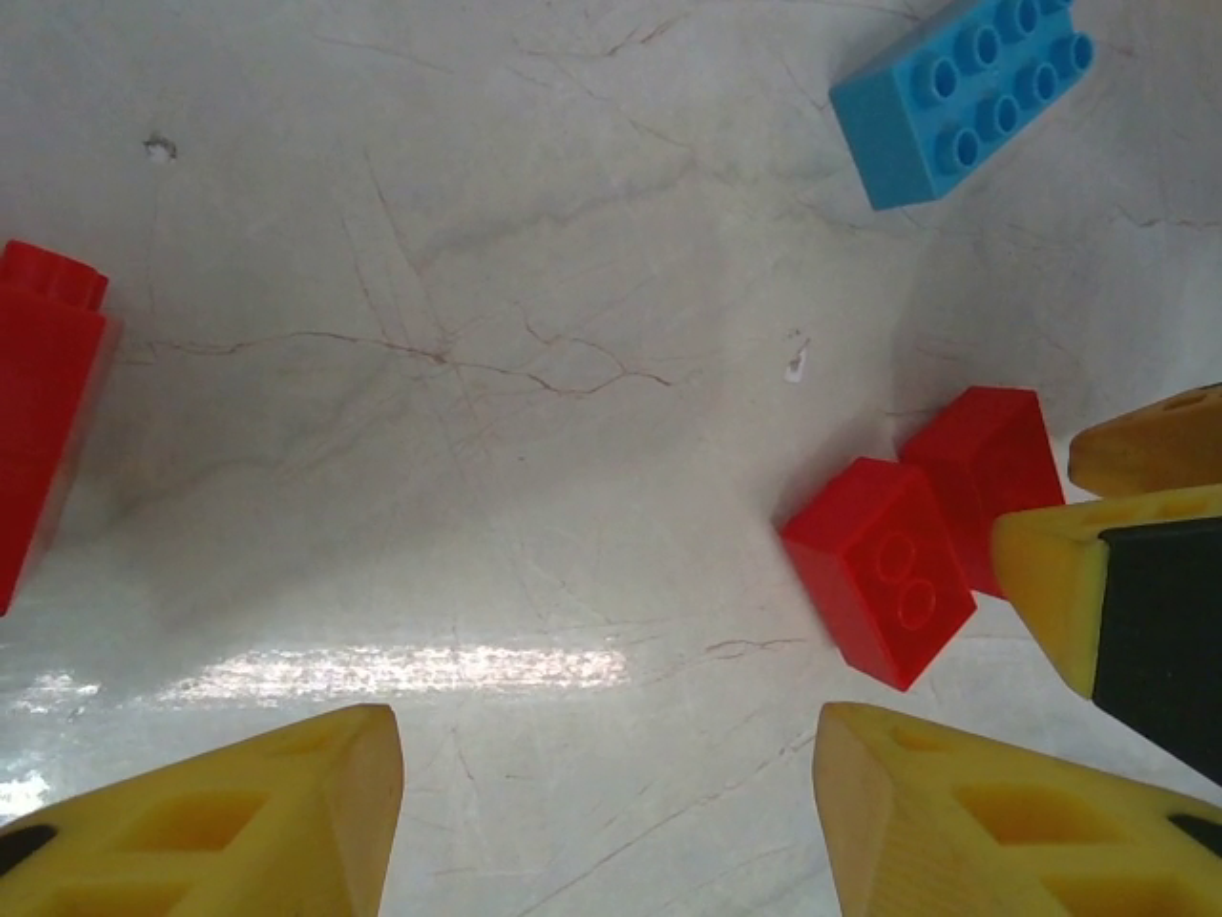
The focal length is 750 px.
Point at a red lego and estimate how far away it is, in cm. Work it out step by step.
Pixel: (871, 554)
Edge pixels: (834, 478), (933, 655)
Apparent span = sqrt((933 - 834)**2 + (655 - 478)**2) = 203 px
Physical span ~ 5.1 cm
Depth = focal length * physical span / apparent span = 750 * 5.1 / 203 = 18.8 cm
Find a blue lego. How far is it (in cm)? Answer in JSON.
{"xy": [961, 85], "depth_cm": 16.9}
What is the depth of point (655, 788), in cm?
18.1
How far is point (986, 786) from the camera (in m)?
0.07
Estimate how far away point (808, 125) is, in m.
0.17
